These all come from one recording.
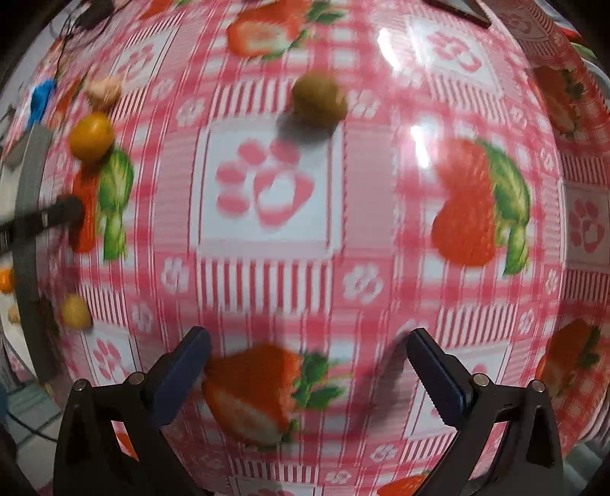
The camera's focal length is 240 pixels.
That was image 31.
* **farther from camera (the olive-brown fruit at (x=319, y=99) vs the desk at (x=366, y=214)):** desk
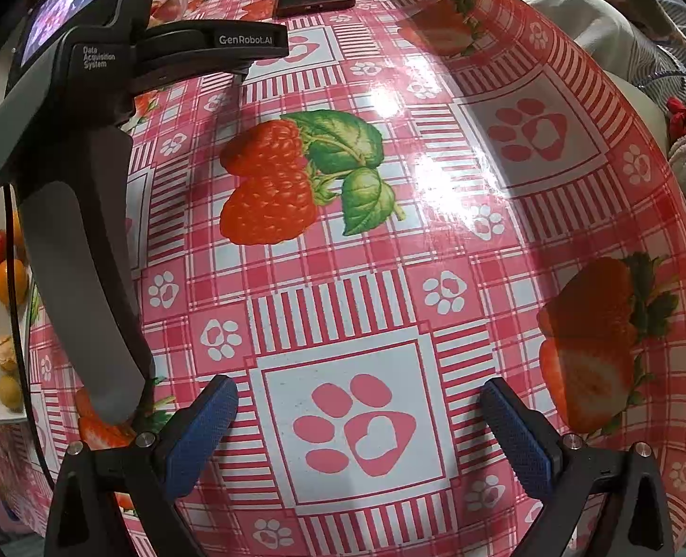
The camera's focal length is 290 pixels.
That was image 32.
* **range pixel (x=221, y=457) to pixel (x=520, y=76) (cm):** 26
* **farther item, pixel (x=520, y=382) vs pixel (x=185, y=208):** pixel (x=185, y=208)
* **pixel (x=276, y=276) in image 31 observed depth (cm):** 11
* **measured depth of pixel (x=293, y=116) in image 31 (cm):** 11
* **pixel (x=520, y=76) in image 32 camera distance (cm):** 12
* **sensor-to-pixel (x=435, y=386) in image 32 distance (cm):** 11
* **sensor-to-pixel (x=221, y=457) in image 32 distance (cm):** 10
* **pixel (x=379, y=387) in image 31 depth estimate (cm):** 12
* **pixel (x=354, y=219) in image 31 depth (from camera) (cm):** 11
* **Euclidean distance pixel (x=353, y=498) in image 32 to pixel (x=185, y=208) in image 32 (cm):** 16
